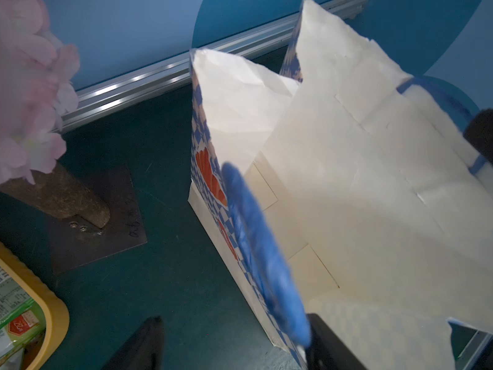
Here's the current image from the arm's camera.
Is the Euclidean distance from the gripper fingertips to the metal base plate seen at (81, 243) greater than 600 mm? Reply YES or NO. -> NO
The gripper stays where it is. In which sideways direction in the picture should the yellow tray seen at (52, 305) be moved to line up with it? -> right
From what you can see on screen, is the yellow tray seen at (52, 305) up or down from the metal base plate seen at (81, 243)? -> down
